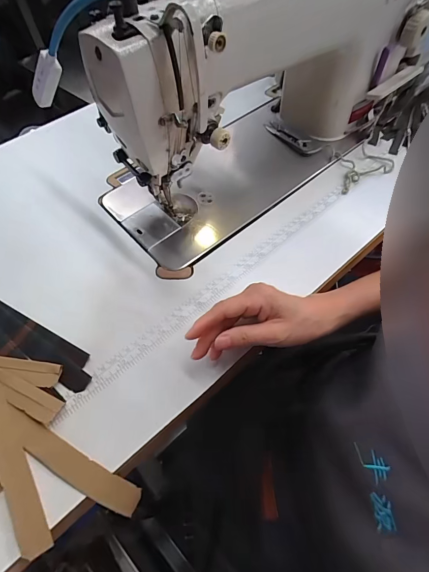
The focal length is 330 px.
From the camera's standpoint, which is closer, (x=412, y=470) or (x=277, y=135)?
(x=412, y=470)

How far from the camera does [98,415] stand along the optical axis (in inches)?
12.36

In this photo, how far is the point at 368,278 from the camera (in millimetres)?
377

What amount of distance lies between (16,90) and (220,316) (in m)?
1.61

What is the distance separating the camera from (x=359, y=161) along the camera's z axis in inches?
19.41

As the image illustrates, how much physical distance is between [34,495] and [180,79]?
1.235ft

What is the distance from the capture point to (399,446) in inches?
7.74

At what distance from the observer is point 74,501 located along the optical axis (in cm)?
27.7

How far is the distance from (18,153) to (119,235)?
0.851 feet

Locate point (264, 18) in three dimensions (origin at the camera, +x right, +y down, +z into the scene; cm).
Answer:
(4.9, -26.4, 31.6)

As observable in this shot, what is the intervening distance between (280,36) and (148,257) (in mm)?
282

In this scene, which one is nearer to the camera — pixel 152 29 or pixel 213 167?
pixel 152 29

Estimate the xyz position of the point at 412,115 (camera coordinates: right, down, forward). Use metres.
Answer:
(0.314, -0.272, 0.529)

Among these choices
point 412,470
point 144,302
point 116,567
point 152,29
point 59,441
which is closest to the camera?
point 412,470

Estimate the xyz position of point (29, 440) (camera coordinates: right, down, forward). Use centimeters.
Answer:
(-16.6, 13.8, 29.6)

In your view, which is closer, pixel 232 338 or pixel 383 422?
pixel 383 422

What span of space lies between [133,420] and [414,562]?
226 millimetres

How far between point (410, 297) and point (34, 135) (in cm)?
57.1

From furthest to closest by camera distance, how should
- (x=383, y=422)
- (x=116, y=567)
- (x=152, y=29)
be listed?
(x=116, y=567) → (x=152, y=29) → (x=383, y=422)

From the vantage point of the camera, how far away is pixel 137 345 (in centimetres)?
34.8

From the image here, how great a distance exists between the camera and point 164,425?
30.7 centimetres

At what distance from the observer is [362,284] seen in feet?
1.20

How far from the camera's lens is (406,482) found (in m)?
0.18
